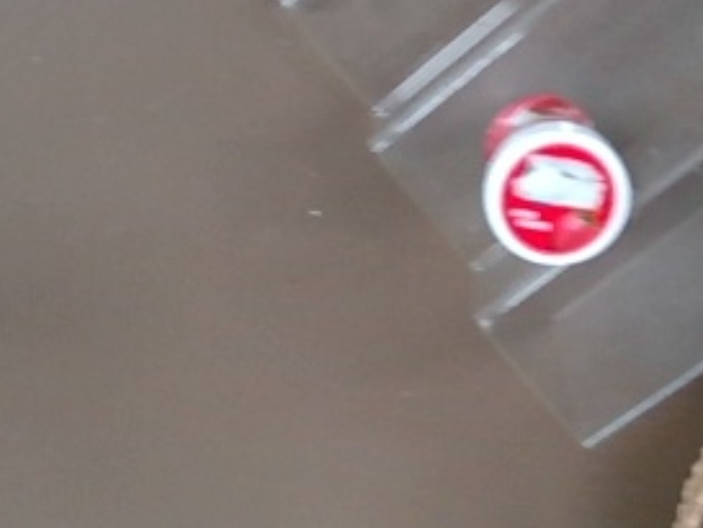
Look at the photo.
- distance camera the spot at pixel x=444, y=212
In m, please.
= 0.470
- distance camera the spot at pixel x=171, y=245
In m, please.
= 0.587
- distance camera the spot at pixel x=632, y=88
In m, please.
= 0.448
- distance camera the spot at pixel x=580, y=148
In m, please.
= 0.371
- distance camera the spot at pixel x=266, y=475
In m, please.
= 0.633
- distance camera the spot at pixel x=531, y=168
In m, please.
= 0.375
